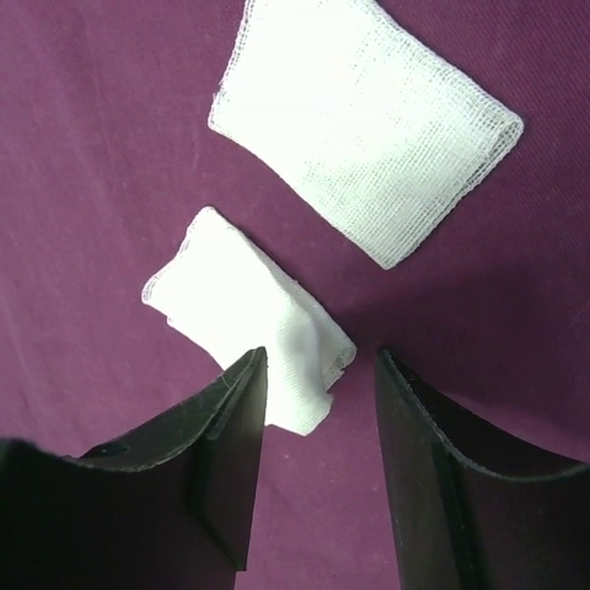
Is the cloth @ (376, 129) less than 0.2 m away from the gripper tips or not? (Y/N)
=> Y
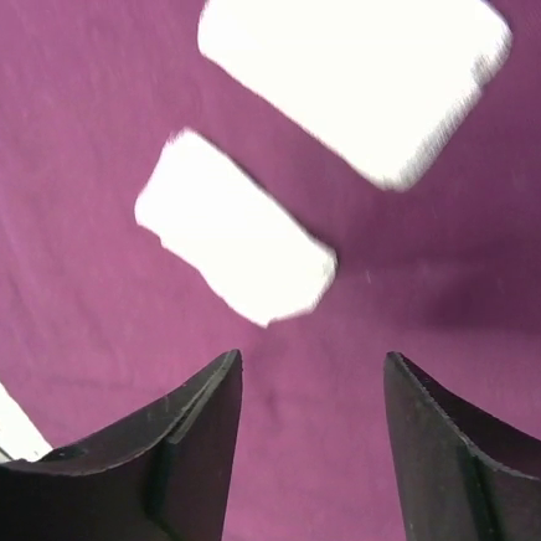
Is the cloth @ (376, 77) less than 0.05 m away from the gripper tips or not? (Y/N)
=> N
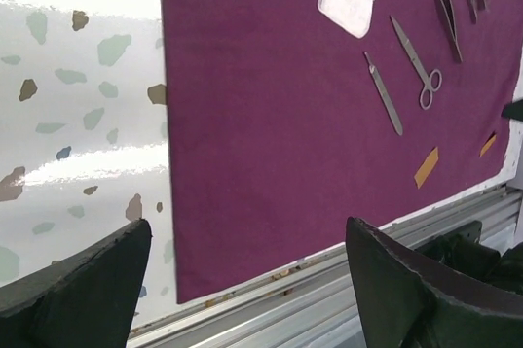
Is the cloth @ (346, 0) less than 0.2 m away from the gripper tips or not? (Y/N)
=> N
